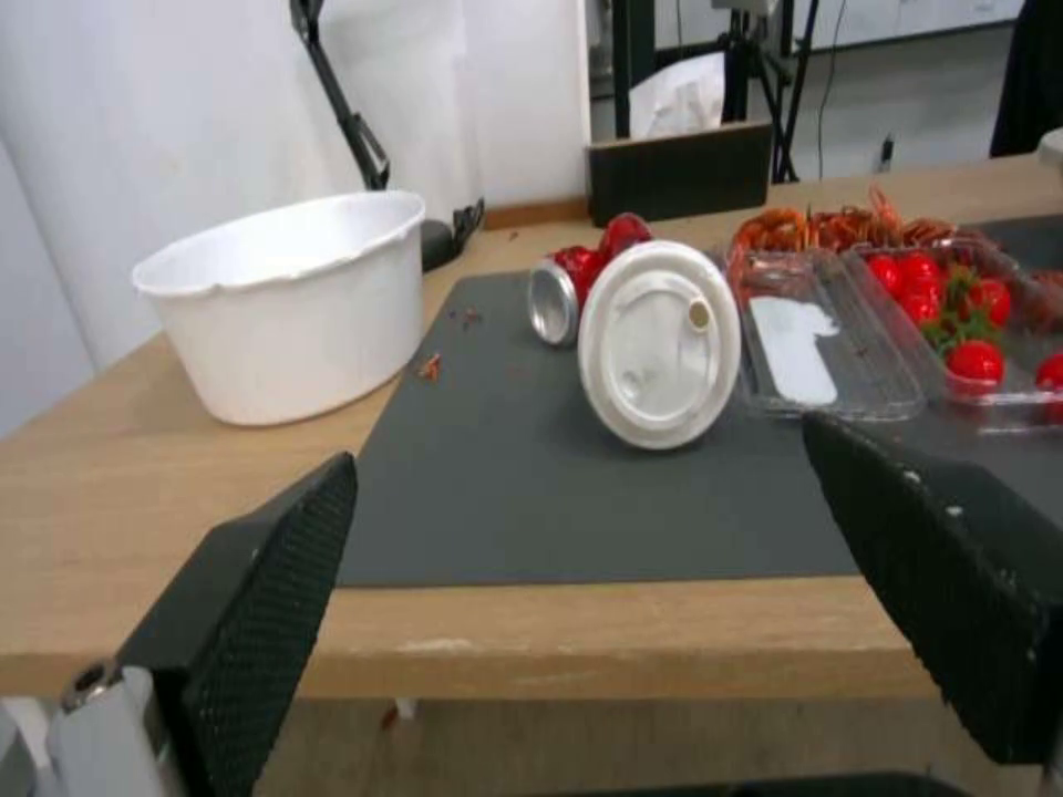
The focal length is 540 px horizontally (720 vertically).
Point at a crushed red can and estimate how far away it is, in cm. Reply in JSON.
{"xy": [563, 278], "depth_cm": 42.0}
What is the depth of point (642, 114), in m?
0.72
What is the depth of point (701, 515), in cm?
27.5
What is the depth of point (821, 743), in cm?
99.0
